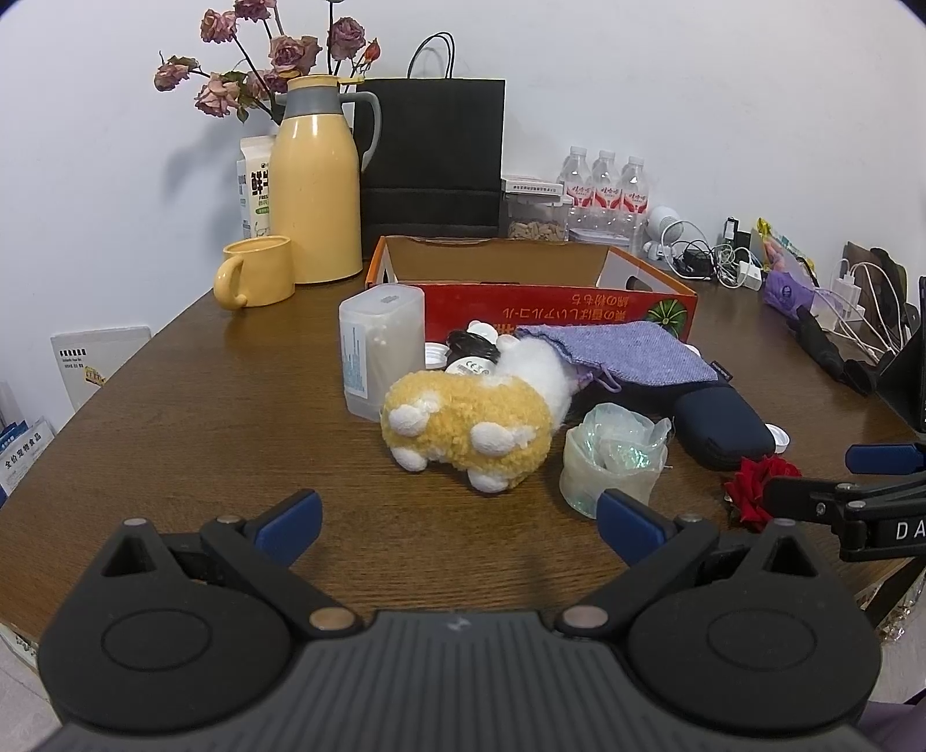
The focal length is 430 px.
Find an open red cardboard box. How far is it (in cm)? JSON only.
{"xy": [556, 301], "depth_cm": 37.7}
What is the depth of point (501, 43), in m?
0.630
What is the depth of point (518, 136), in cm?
73.2
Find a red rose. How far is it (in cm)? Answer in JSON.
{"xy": [753, 492], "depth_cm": 21.8}
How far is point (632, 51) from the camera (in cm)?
63.2
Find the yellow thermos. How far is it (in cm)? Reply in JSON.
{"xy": [316, 185], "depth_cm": 52.5}
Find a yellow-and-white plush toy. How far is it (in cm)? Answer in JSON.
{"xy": [469, 428], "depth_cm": 22.8}
